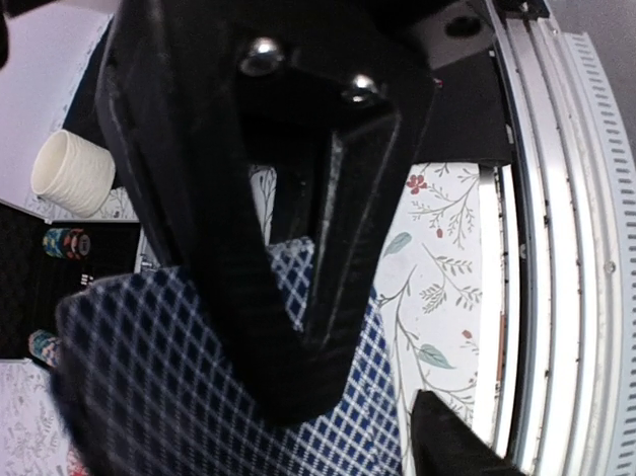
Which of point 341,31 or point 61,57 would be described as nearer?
point 341,31

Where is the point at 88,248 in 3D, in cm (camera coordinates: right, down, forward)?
(-28.3, 1.4, 36.3)

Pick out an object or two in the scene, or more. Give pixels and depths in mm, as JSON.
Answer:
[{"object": "card backs", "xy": [145, 401], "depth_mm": 45}]

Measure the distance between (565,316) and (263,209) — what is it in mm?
292

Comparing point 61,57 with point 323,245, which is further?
point 61,57

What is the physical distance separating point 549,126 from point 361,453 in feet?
1.10

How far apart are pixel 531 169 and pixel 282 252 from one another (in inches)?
11.50

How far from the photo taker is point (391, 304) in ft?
0.91

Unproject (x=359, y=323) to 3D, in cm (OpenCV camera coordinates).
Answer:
(0.8, 1.7, 6.7)

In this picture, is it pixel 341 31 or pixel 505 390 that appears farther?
pixel 505 390

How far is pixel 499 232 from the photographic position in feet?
0.94

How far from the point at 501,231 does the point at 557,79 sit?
18.4 cm

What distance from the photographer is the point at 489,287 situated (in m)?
0.27

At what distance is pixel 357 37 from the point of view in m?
0.05

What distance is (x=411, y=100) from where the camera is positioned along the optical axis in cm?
6.5

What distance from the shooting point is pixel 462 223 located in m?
0.28

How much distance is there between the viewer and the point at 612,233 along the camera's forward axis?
233 mm

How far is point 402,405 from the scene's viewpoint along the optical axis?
252mm
